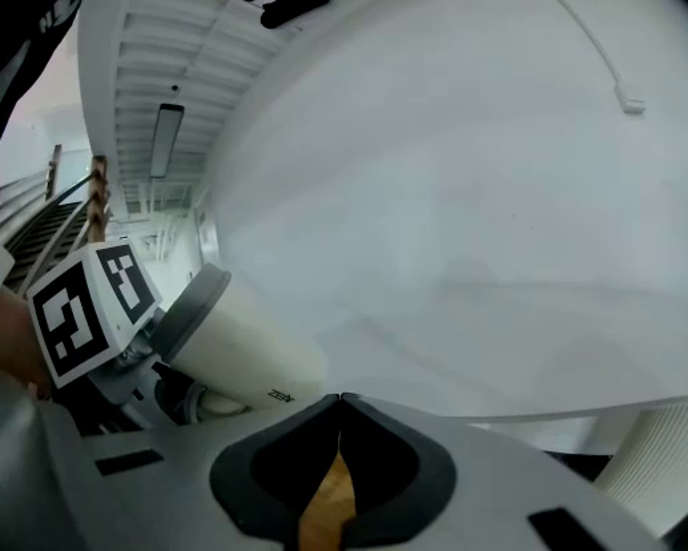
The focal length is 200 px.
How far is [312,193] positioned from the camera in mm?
1093

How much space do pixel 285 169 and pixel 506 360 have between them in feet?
5.051

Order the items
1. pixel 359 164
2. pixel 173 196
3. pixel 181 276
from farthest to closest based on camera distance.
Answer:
pixel 181 276 → pixel 173 196 → pixel 359 164

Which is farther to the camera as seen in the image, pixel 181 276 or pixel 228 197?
pixel 181 276

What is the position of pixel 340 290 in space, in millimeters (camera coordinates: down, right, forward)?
(80, -21, 1046)

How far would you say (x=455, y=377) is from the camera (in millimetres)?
687

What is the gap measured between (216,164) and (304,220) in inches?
78.66

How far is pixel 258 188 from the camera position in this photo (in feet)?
4.833

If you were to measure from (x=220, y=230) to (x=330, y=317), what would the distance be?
6.301ft

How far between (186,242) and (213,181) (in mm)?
2146

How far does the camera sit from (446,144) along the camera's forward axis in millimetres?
626

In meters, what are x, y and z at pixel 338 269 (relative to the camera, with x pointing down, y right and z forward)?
(-0.031, -0.028, 1.036)

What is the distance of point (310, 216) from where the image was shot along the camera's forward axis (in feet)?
3.684

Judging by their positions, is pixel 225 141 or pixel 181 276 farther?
pixel 181 276

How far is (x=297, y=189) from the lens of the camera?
46.09 inches

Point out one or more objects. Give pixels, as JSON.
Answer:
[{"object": "dryer", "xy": [242, 349]}]

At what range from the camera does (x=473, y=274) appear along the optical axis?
63.6 cm

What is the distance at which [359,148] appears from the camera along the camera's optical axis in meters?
0.861
